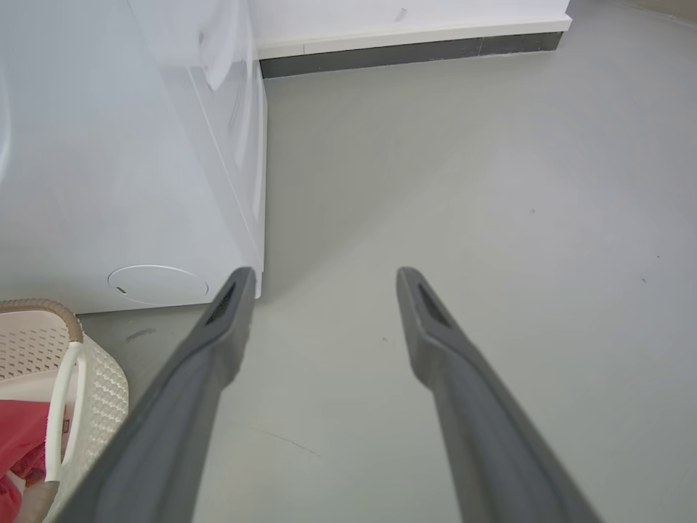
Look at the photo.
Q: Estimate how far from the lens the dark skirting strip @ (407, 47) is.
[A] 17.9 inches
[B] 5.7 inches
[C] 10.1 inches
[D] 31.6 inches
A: D
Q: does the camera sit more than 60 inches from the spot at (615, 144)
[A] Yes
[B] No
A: B
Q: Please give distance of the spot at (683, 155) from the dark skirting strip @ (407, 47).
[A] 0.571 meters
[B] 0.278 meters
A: A
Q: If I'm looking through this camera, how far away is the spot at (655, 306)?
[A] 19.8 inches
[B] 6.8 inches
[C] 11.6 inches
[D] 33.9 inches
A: A
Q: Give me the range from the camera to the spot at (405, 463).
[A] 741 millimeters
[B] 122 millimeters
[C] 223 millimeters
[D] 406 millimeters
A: D
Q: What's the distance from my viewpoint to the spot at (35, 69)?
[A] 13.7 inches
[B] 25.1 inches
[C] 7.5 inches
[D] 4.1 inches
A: C
